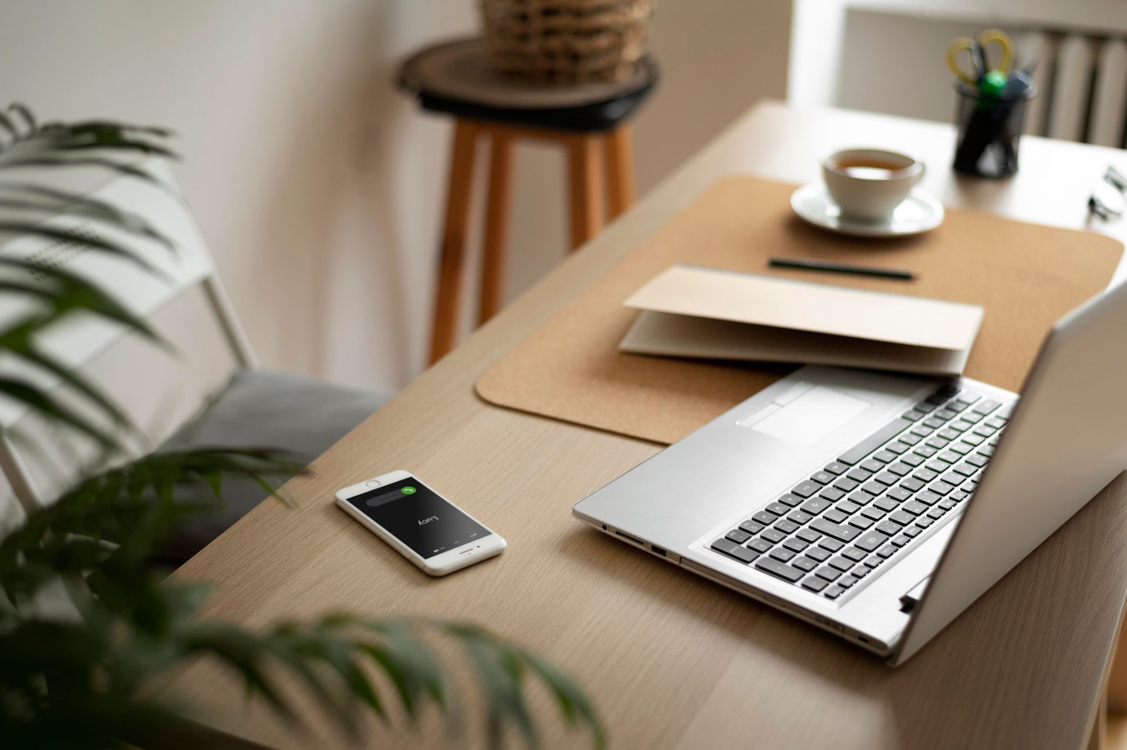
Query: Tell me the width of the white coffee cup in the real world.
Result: 0.10 metres.
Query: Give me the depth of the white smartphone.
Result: 1.22 metres.
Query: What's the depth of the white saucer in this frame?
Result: 1.63 metres.
